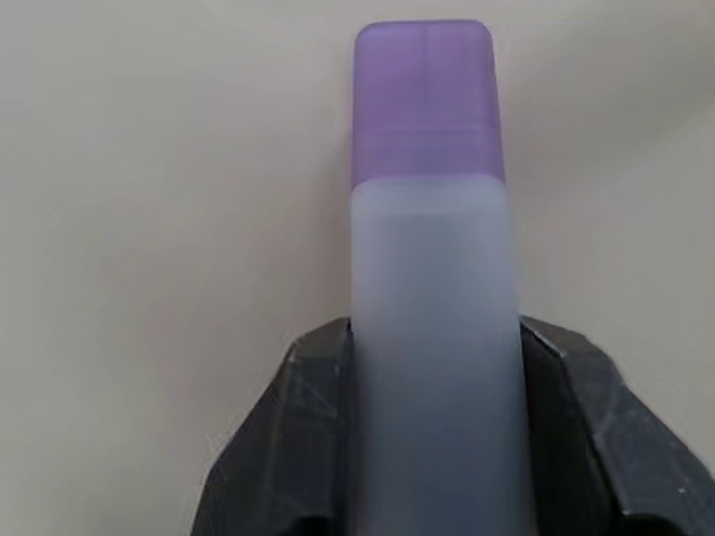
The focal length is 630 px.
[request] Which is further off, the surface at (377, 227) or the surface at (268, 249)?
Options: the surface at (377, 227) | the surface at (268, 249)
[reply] the surface at (268, 249)
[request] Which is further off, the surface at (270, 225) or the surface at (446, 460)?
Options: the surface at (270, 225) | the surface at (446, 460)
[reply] the surface at (270, 225)
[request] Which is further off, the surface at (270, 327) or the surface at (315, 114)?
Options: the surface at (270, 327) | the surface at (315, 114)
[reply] the surface at (315, 114)
